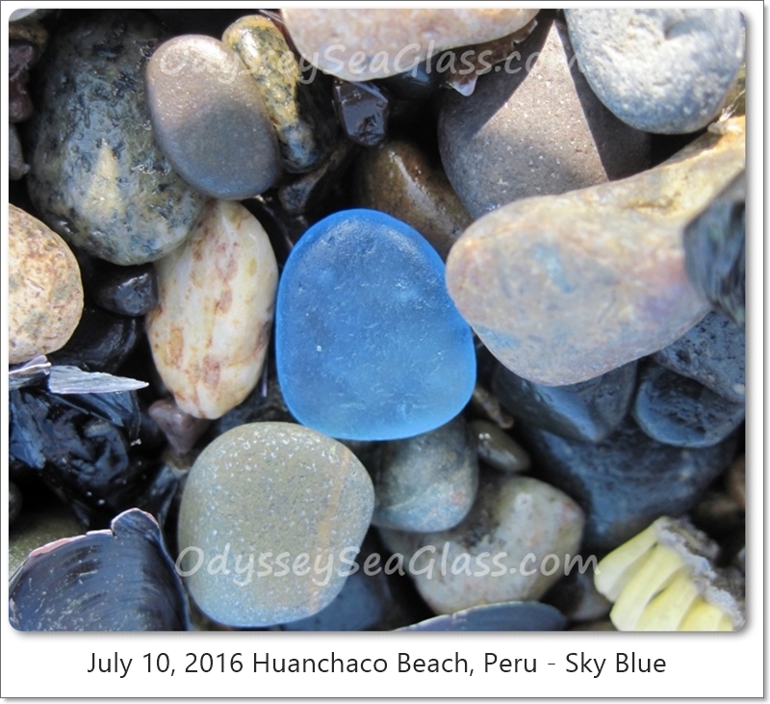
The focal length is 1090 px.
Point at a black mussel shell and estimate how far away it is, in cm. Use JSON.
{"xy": [101, 582], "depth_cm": 10.4}
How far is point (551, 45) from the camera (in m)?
0.098
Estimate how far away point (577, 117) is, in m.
0.097
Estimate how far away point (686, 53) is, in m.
0.092
